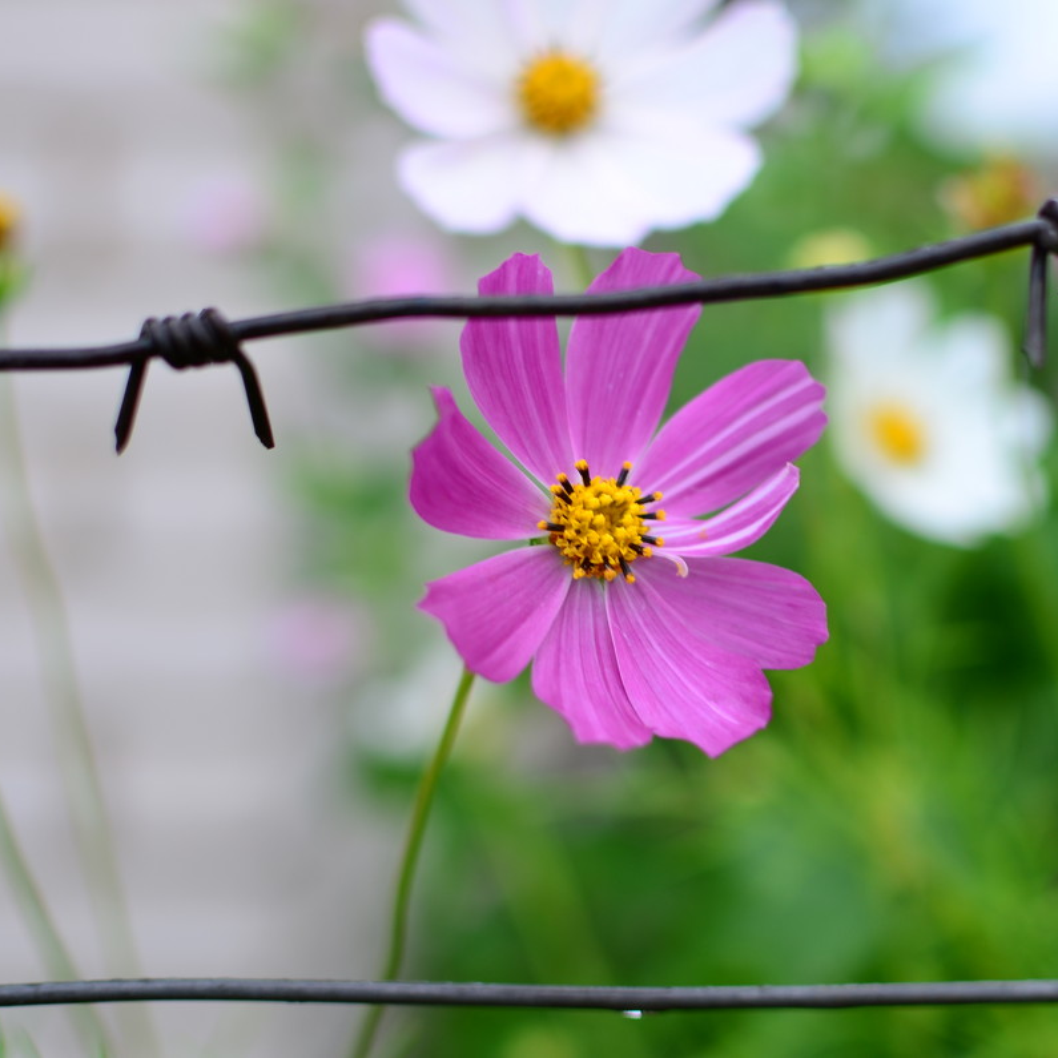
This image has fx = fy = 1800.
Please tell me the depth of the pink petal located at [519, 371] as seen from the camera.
Approximately 24.2 cm.

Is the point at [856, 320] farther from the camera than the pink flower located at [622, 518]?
Yep.

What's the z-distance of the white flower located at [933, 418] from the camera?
Approximately 49.1 cm.

